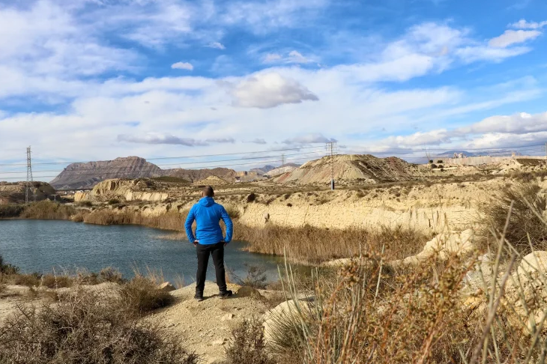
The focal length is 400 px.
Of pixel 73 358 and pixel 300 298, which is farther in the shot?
pixel 300 298

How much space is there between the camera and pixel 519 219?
9.47 m

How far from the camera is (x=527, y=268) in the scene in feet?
15.0

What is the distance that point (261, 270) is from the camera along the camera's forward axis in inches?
446

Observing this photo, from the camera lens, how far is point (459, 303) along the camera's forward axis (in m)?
2.46

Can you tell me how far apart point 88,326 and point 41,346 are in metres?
0.43

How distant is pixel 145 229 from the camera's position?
115 feet

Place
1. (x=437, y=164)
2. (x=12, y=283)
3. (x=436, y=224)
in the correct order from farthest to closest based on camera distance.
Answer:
1. (x=437, y=164)
2. (x=436, y=224)
3. (x=12, y=283)

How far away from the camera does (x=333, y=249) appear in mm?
18918

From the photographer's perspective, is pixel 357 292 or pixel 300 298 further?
pixel 300 298

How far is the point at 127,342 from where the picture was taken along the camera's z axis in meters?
3.89

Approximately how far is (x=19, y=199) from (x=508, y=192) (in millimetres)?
82897

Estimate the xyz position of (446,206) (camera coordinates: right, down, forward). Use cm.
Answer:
(889, 125, 2067)

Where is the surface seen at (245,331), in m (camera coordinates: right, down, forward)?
(-0.34, 1.82, 4.88)

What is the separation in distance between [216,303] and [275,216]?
22.0m

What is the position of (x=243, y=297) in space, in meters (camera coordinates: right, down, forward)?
(-0.58, 2.25, 7.75)

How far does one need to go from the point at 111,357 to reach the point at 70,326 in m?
0.56

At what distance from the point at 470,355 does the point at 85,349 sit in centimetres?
331

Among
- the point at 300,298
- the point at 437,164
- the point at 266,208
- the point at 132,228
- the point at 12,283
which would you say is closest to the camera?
the point at 300,298

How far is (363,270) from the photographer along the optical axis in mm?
3032

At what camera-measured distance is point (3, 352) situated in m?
3.45

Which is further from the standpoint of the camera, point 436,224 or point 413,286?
point 436,224

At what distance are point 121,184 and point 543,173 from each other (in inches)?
2740
